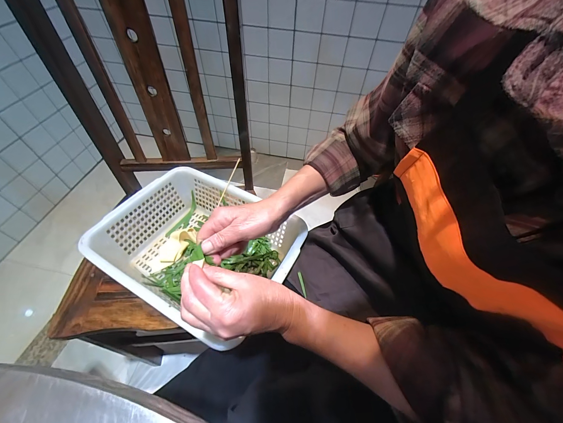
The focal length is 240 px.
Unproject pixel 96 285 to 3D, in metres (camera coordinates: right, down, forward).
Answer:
(-0.376, 0.149, 0.488)

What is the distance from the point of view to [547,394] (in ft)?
0.563

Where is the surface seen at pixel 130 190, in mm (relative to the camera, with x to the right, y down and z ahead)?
(-407, -57, 646)

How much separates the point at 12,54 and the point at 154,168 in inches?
32.57

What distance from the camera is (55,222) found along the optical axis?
1093 millimetres

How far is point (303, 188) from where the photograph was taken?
0.354m

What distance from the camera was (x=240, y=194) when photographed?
0.521 metres

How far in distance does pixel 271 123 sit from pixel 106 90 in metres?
0.839

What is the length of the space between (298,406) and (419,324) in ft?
0.468

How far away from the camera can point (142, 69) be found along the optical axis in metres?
0.448

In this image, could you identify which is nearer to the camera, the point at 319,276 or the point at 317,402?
the point at 317,402

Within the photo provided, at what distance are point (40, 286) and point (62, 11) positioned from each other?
960 mm

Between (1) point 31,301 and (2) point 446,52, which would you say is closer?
(2) point 446,52

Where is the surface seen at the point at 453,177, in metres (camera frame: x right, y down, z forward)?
(0.149, -0.030, 0.208)

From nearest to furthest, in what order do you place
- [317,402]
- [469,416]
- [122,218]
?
[469,416], [317,402], [122,218]

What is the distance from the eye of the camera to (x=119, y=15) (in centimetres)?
38.9

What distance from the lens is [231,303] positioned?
0.760ft

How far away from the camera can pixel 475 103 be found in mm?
192

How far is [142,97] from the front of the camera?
0.478 metres

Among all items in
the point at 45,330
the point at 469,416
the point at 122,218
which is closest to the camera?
the point at 469,416

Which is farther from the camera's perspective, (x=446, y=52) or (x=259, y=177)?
(x=259, y=177)

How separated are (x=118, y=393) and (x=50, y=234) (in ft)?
4.125

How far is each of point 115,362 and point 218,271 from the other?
797 mm
